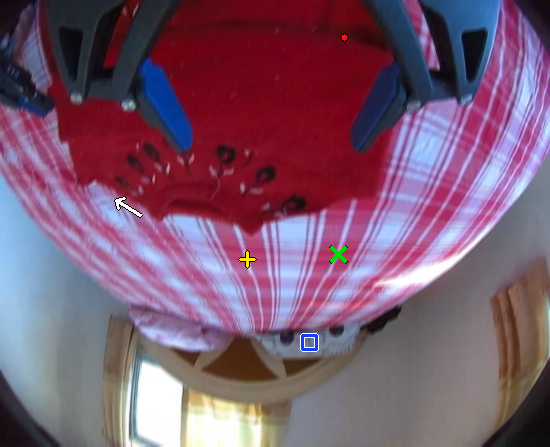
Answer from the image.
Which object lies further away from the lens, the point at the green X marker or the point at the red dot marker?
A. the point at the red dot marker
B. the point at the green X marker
B.
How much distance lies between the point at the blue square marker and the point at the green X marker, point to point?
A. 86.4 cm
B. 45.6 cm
A.
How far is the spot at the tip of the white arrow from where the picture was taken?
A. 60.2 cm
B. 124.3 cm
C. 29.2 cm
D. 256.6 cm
C.
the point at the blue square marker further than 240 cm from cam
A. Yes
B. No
B.
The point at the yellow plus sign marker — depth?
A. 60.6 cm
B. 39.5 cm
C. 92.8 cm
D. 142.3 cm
B.
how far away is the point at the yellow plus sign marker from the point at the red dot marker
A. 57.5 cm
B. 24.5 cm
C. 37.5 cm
C.
